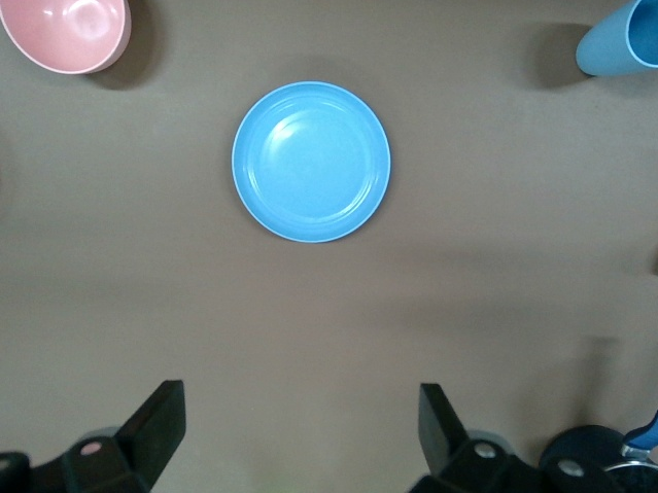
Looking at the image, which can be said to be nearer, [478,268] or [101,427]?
[478,268]

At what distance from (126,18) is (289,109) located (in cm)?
20.3

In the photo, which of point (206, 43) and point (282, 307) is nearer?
point (206, 43)

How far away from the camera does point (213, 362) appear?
0.582 meters

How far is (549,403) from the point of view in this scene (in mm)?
596

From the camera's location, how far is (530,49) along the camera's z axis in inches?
19.22

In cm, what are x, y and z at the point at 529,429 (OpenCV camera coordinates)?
(30.9, 28.3, 60.5)

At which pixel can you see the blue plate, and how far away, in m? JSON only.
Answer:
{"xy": [310, 162], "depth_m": 0.512}

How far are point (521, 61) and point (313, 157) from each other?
0.938 ft

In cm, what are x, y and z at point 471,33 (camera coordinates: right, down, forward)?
(17.4, -26.2, 48.5)

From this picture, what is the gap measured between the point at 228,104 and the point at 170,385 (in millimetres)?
435

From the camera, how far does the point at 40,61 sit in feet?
1.484

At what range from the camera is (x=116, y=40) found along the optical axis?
1.446 ft

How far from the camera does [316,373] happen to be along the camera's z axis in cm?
58.5

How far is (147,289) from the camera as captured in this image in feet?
1.830

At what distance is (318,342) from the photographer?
1.883 feet

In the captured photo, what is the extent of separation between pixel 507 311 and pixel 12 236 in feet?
2.274

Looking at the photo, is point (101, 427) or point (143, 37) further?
point (101, 427)
